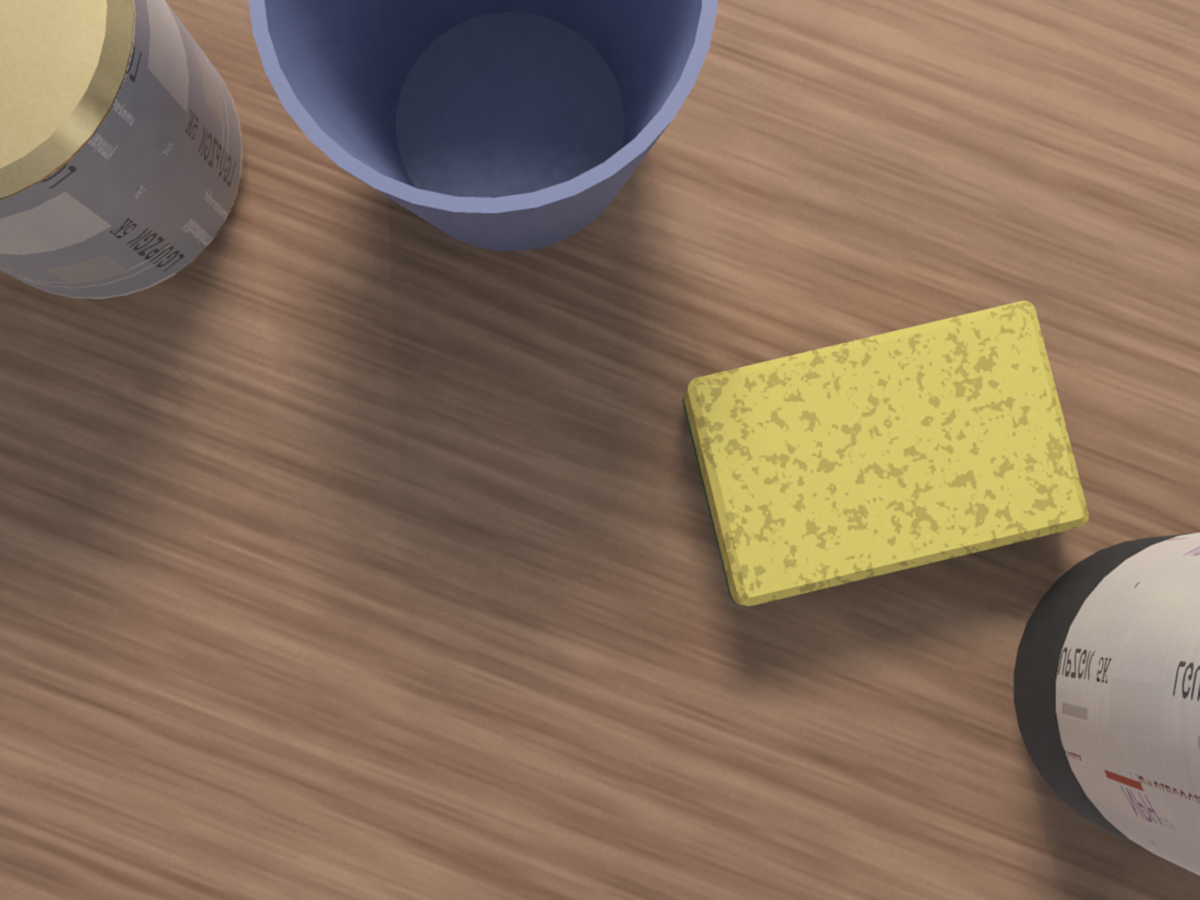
the sponge breadth: 5.5 centimetres
the sponge depth: 40.0 centimetres
